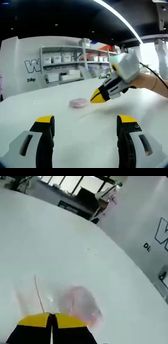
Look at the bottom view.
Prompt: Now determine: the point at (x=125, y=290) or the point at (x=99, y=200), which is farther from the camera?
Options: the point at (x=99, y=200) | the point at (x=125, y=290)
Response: the point at (x=99, y=200)

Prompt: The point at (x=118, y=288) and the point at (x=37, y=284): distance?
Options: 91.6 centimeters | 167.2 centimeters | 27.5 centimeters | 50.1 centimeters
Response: 27.5 centimeters

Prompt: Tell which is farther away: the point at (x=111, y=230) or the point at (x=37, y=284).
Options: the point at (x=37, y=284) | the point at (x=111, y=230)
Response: the point at (x=111, y=230)

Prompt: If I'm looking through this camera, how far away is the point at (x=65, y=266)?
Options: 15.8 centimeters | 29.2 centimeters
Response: 29.2 centimeters

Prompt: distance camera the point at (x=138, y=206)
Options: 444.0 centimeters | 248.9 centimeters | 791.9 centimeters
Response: 248.9 centimeters

